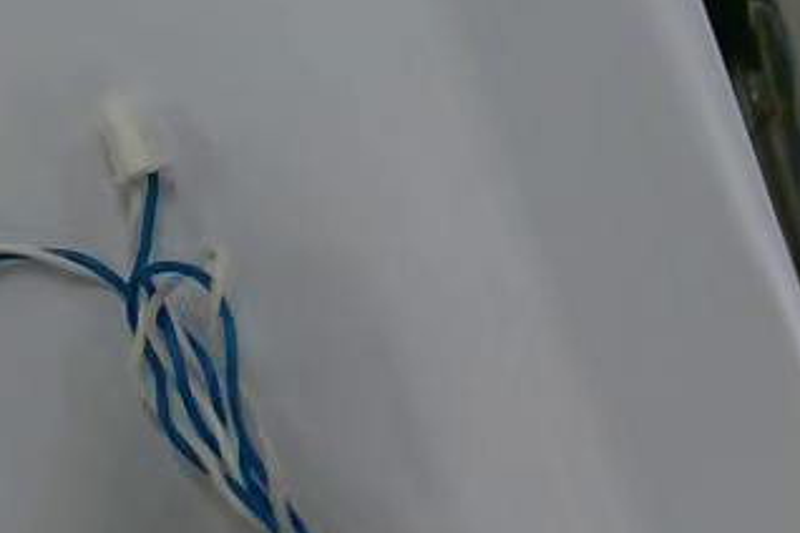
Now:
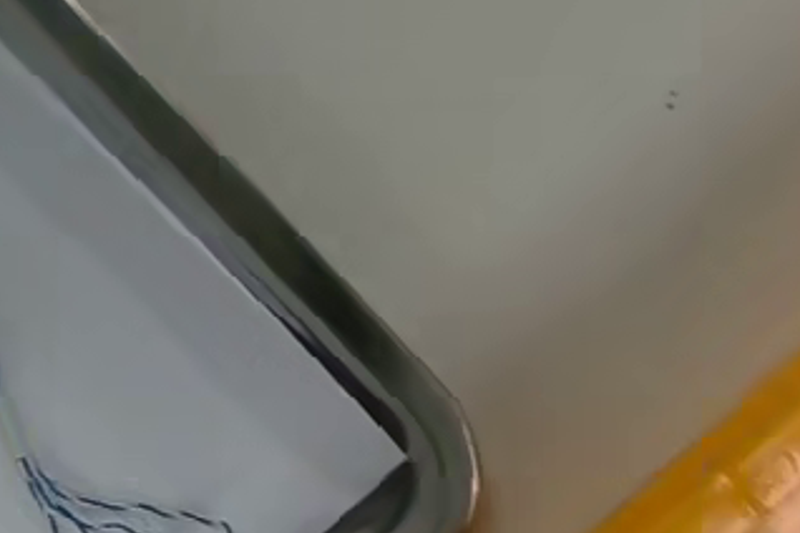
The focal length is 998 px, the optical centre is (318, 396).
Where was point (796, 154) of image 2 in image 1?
out of view
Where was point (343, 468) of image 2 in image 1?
out of view
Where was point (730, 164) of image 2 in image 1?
out of view
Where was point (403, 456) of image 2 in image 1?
out of view
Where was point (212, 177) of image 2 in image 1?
out of view
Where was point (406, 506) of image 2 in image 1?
out of view
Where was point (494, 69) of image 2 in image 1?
out of view
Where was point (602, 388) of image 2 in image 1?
out of view
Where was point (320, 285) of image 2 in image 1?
out of view
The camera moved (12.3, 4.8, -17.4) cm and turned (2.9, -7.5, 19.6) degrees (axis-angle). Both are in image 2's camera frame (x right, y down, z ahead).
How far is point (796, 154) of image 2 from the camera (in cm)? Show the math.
In image 1: out of view, so can't triangulate
Depth ≈ 27.9 cm
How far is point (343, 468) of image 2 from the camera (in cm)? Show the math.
In image 1: out of view, so can't triangulate
Depth ≈ 28.8 cm
